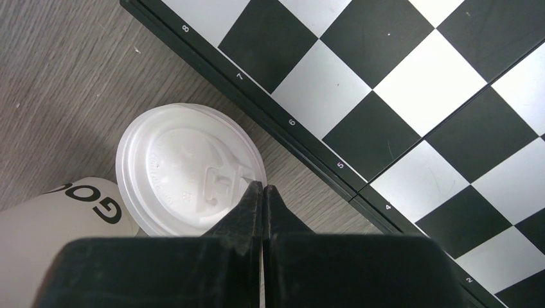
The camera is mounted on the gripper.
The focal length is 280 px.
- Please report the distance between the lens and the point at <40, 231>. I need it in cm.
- 14.4 cm.
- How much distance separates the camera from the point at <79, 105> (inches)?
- 7.3 in.
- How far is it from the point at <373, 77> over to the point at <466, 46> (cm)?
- 4.1 cm.
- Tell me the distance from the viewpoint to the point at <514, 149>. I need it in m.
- 0.134 m.
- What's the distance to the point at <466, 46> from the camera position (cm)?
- 12.1 cm.
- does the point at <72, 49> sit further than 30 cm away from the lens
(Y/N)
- N.
